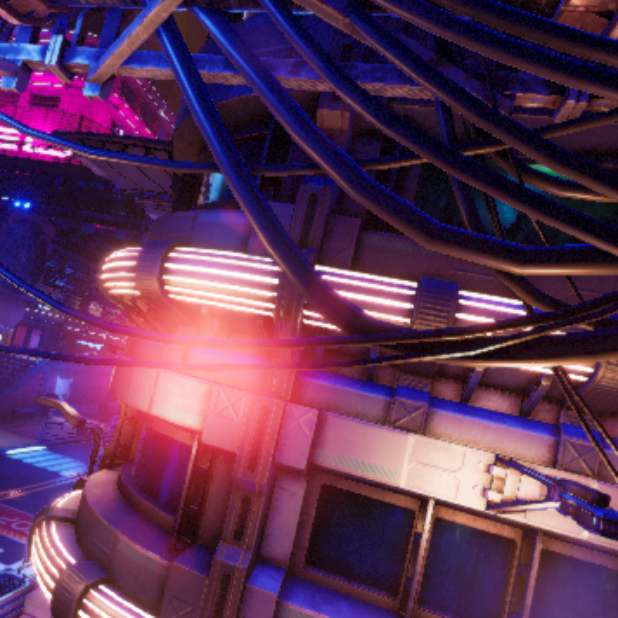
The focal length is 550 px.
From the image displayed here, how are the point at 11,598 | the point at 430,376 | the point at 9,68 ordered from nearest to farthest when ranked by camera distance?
the point at 9,68 < the point at 430,376 < the point at 11,598

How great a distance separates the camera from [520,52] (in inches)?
137

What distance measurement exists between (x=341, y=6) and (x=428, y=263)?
147 inches

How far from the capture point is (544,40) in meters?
3.70

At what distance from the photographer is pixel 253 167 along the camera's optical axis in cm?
462

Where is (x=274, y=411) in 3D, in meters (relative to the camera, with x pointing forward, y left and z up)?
(6.69, 0.46, -1.23)

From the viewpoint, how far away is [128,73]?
18.6 ft

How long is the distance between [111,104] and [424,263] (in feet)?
185

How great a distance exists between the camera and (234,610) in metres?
6.38

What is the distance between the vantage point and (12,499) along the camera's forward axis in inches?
897

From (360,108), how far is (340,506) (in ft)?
17.8

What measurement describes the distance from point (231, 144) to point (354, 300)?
2.87m

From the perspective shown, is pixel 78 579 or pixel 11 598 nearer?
pixel 78 579

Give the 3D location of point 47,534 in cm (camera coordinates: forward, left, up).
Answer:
(821, 418, -360)

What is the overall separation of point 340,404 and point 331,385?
26 cm

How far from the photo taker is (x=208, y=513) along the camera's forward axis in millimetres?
7194

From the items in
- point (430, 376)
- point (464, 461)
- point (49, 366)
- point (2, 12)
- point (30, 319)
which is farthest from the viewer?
point (30, 319)

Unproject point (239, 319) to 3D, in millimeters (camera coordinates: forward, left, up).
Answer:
(7378, 970, -141)

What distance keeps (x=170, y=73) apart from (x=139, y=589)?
6.27 m

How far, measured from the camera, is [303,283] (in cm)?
401

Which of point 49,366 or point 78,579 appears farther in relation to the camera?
point 49,366

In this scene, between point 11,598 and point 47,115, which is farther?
point 47,115

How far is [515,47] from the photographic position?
3.48 meters
